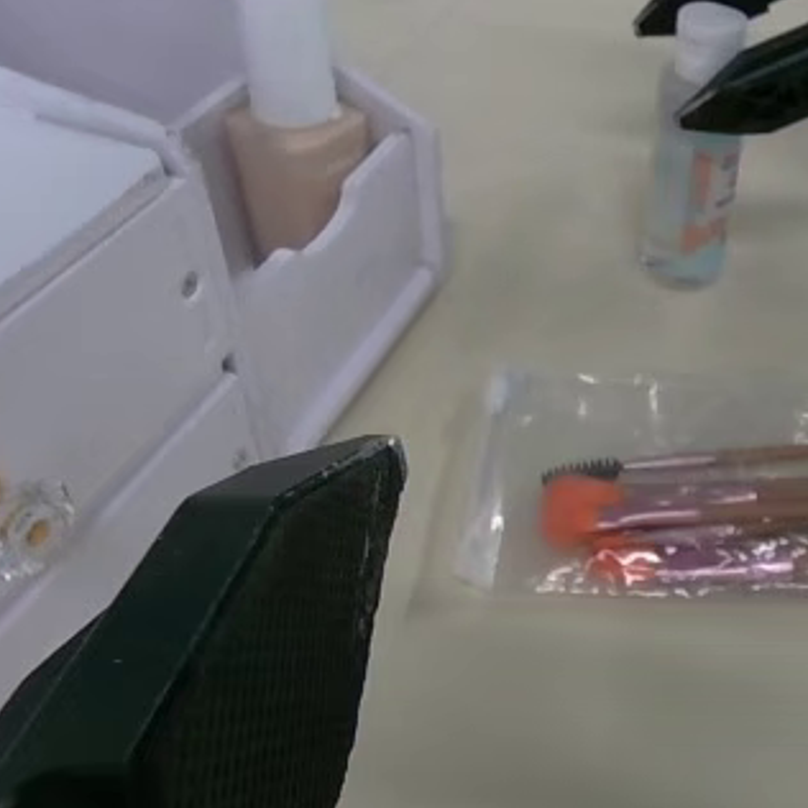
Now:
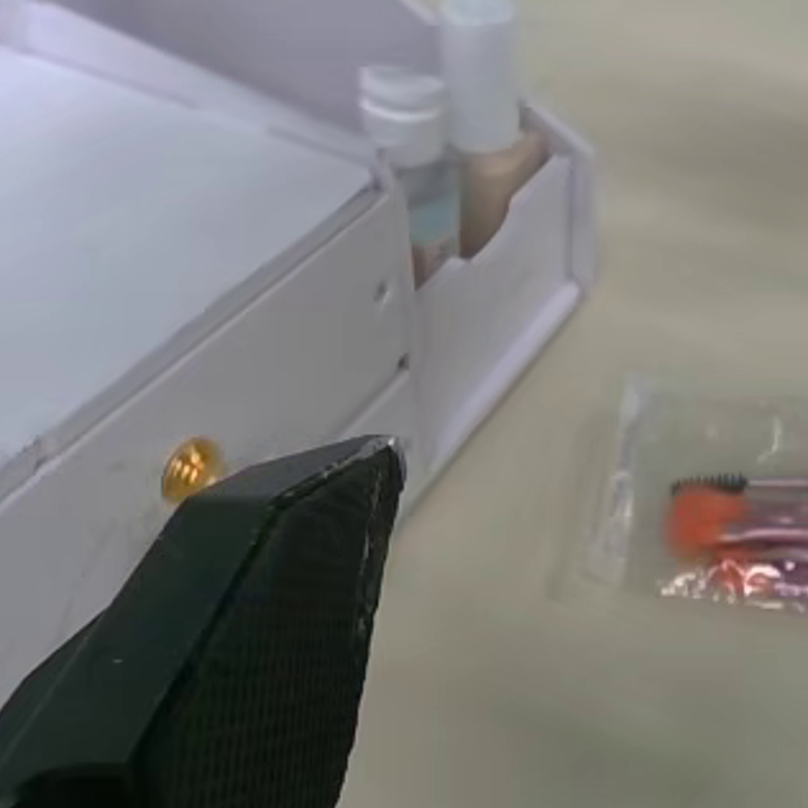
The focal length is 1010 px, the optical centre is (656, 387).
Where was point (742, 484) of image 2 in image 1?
[617, 469]
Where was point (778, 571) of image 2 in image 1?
[659, 556]
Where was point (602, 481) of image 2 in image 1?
[469, 478]
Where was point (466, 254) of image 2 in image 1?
[294, 243]
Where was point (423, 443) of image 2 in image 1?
[262, 453]
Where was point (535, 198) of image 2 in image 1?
[372, 179]
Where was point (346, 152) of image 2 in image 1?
[128, 134]
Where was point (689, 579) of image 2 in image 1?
[565, 572]
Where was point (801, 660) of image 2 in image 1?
[690, 649]
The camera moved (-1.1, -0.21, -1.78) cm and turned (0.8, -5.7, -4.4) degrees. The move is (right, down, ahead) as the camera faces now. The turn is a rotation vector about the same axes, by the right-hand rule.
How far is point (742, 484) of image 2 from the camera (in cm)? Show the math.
In image 1: (617, 469)
Lens distortion: small
With the camera's turn undone = (617, 469) rotated by (-0.8, 5.7, 4.4) degrees = (711, 484)
Shift in x = 711 - 742 = -31 px
Pixels from centre = 711 - 656 = 55 px
Depth = (focal length * move right - pixels from centre * move ahead) / shift = (1010 * (-1.1) - 55 * (-1.78)) / (-31) = (-1111 - (-97.9)) / (-31) = -1013.1 / (-31) = 32.7 cm
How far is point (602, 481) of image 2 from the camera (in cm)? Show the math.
In image 1: (469, 478)
Lens distortion: small
With the camera's turn undone = (469, 478) rotated by (-0.8, 5.7, 4.4) degrees = (564, 480)
Shift in x = 564 - 602 = -38 px
Pixels from centre = 564 - 656 = -92 px
Depth = (focal length * move right - pixels from centre * move ahead) / shift = (1010 * (-1.1) - (-92) * (-1.78)) / (-38) = (-1111 - 163.76) / (-38) = -1274.76 / (-38) = 33.5 cm
